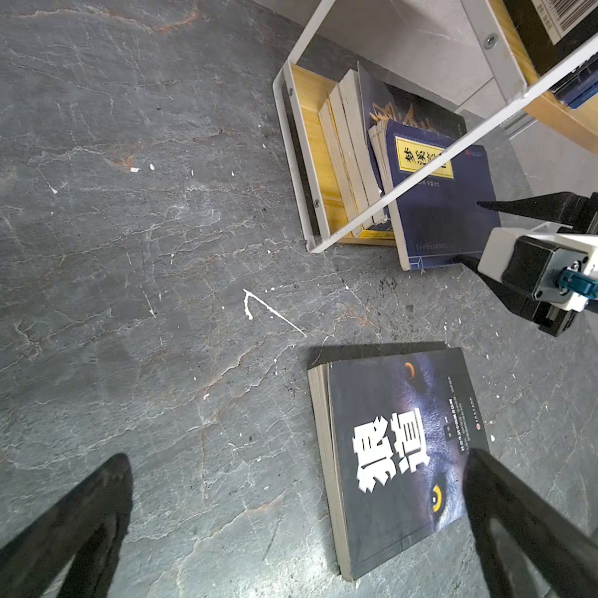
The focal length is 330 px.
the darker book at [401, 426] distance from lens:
11.9 in
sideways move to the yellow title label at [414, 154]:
right: 4.3 in
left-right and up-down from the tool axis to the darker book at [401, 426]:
right: 3.6 in, then down: 6.1 in
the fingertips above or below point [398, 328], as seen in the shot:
below
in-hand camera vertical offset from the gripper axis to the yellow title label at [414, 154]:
up: 1.9 in
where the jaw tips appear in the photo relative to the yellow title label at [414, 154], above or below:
below
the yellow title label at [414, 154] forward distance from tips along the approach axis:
10.6 in
